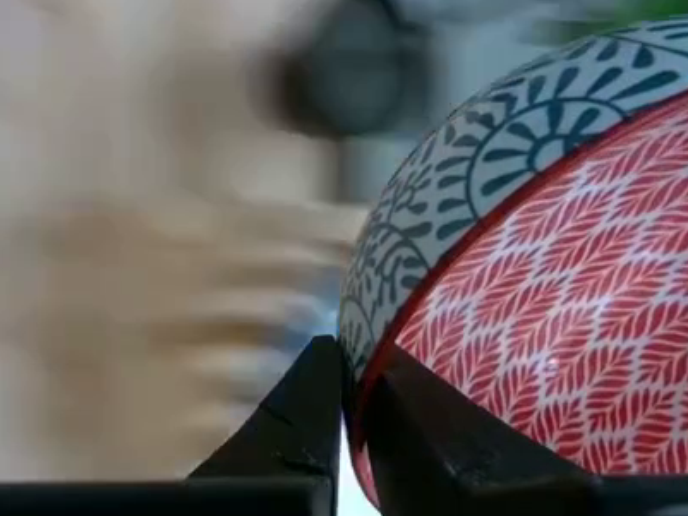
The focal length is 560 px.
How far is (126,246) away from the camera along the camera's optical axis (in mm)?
401

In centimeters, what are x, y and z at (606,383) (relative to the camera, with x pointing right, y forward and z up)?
(6.9, 14.9, -3.3)

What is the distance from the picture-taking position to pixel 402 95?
0.462 meters

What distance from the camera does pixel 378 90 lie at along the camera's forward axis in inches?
17.55

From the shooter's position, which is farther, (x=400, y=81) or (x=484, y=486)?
(x=400, y=81)

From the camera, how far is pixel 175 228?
425 millimetres

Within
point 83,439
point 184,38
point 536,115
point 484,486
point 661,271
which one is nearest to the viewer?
point 484,486

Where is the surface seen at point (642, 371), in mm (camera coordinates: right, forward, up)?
(78, 149, -30)

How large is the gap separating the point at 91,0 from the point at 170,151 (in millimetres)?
119

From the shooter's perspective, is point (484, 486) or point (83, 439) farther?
point (83, 439)

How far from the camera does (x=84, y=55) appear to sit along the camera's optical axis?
1.277 ft

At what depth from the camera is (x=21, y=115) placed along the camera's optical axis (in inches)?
14.24

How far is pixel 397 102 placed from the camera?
458 mm

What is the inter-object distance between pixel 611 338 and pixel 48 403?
0.356m

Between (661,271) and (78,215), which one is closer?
(661,271)

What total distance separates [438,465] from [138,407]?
388 mm

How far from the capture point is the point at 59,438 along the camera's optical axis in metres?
0.367

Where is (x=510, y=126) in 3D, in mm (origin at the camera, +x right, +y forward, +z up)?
(24, 84, 19)

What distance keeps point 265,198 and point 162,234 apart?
0.098 meters

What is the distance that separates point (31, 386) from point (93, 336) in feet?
0.167

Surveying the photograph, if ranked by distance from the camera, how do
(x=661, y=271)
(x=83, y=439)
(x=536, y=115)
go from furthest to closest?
(x=83, y=439)
(x=661, y=271)
(x=536, y=115)

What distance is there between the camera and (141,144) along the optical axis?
0.412m

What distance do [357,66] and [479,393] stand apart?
346mm
